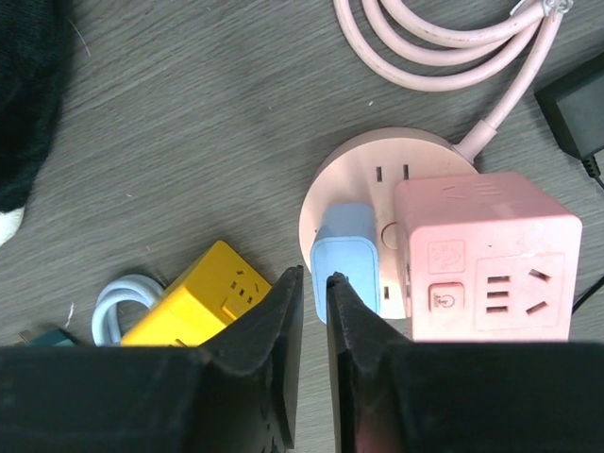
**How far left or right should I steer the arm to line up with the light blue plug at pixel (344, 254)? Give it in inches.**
Right 0.5in

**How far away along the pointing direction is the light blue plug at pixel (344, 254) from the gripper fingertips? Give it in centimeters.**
About 1.5cm

